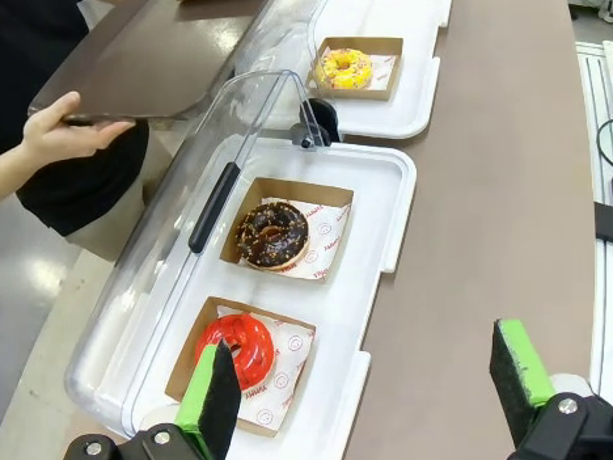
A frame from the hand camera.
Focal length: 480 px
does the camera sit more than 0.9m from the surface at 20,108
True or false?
False.
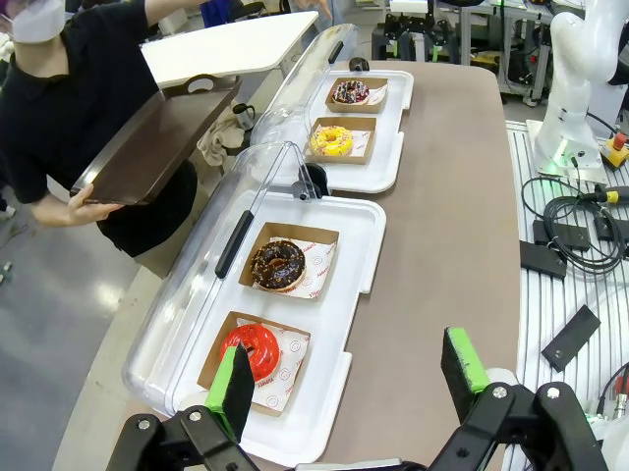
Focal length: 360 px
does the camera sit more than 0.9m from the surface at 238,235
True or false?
False.
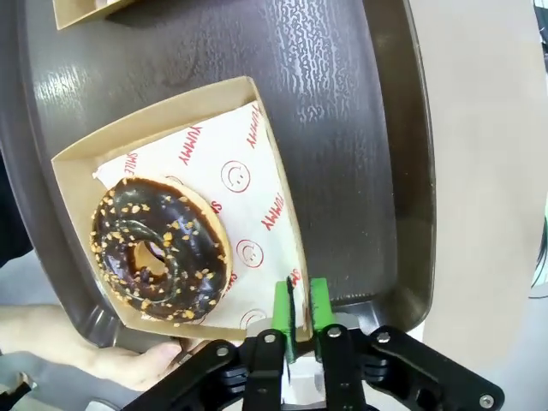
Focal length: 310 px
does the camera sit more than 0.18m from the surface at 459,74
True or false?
True.
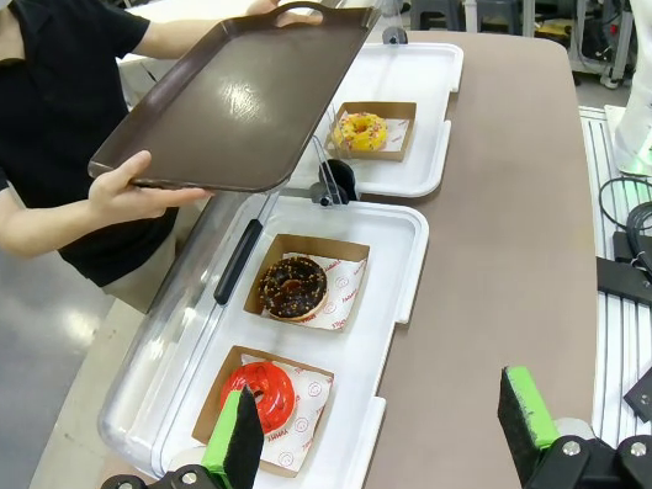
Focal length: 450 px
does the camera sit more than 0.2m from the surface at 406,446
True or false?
True.
